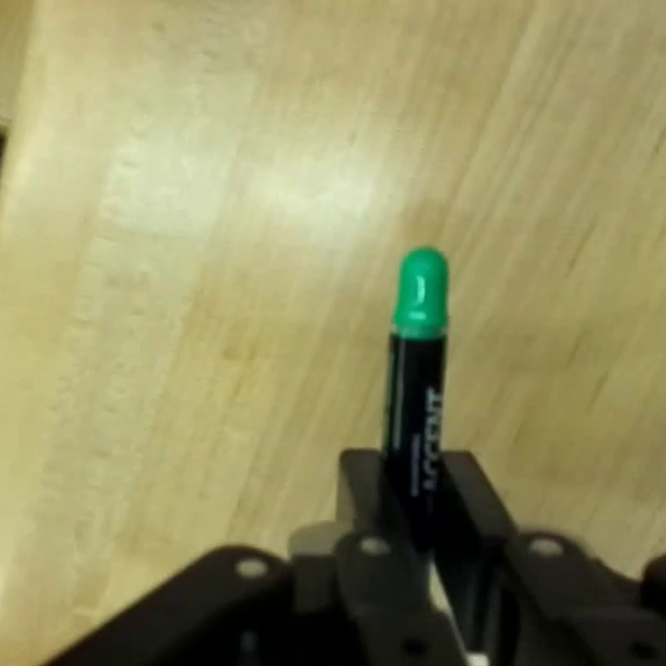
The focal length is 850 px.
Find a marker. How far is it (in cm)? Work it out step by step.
Pixel: (417, 338)
Opposite edges: (386, 394), (442, 397)
Apparent size = √((442 − 386)² + (397 − 394)²) = 56 px
Real size ≈ 1.0 cm
Depth = focal length × real size ÷ apparent size = 850 × 1.0 ÷ 56 = 15.2 cm
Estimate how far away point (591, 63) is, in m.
0.175
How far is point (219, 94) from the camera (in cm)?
19.2
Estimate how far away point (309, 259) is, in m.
0.199
